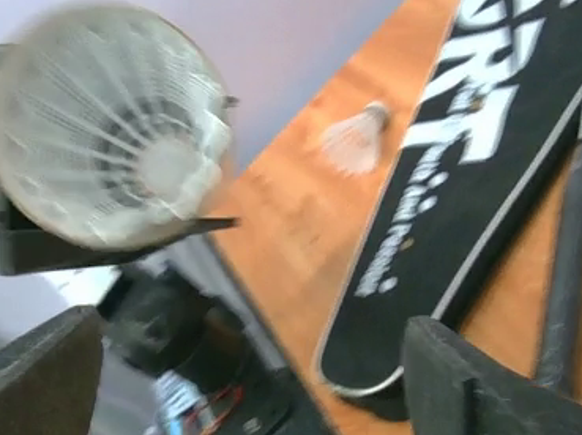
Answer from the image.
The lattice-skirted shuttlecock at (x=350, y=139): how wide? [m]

That'd be about 0.065 m.

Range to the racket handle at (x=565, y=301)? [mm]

The depth is 426 mm.

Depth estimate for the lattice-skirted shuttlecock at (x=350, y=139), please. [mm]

683 mm, roughly.

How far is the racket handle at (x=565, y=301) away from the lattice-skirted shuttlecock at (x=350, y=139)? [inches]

Looks like 12.3 in.

